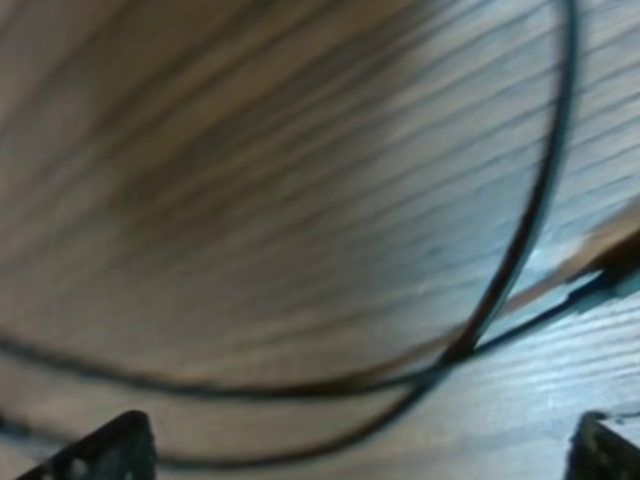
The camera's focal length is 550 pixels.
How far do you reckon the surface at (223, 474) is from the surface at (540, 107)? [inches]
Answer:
6.9in
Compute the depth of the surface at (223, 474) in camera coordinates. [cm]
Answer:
21.5cm
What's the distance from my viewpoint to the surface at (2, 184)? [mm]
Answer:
155mm
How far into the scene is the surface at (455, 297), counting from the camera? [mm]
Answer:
159mm
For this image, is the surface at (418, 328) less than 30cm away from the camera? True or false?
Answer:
True
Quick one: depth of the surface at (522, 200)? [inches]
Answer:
5.5in
